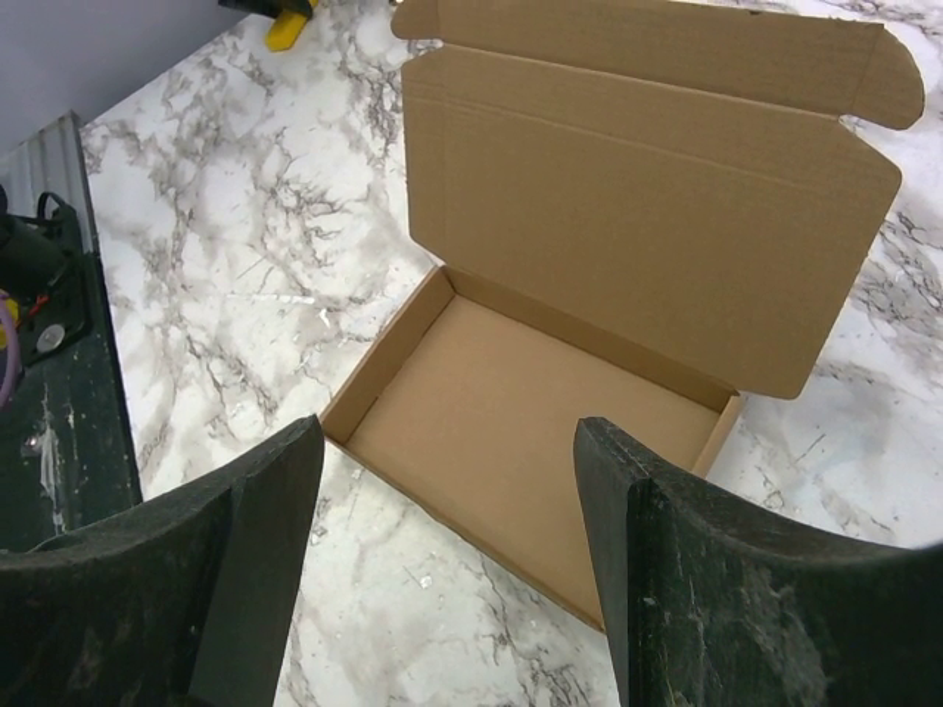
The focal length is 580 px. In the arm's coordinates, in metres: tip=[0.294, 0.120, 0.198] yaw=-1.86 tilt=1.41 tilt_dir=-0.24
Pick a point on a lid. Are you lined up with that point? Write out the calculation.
Lid: at (643, 165)
Spot straight below the gripper: (562, 557)
Gap right in the picture ≈ 0.068 m
Gap up in the picture ≈ 0.143 m
Picture right, in the arm's axes = (cos(yaw), sin(yaw)) = (cos(-1.86), sin(-1.86)) = (-0.285, -0.958)
Picture up, in the arm's axes = (-sin(yaw), cos(yaw)) = (0.958, -0.285)
Move = gap right × picture right + gap up × picture up = 0.068 × (-0.285, -0.958) + 0.143 × (0.958, -0.285) = (0.118, -0.106) m
Target = tip + move = (0.294, 0.120) + (0.118, -0.106) = (0.412, 0.014) m
Length of the move = √(0.118² + (-0.106)²) = 0.159 m
Lined up (within 0.02 m)? 0.159 ≥ 0.02, so no
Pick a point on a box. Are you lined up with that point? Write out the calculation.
Box: at (650, 206)
Spot straight below the gripper: (562, 557)
Gap right in the picture ≈ 0.068 m
Gap up in the picture ≈ 0.132 m
Picture right, in the arm's axes = (cos(yaw), sin(yaw)) = (cos(-1.86), sin(-1.86)) = (-0.285, -0.958)
Picture up, in the arm's axes = (-sin(yaw), cos(yaw)) = (0.958, -0.285)
Move = gap right × picture right + gap up × picture up = 0.068 × (-0.285, -0.958) + 0.132 × (0.958, -0.285) = (0.107, -0.103) m
Target = tip + move = (0.294, 0.120) + (0.107, -0.103) = (0.401, 0.017) m
Length of the move = √(0.107² + (-0.103)²) = 0.149 m
Lined up (within 0.02 m)? 0.149 ≥ 0.02, so no
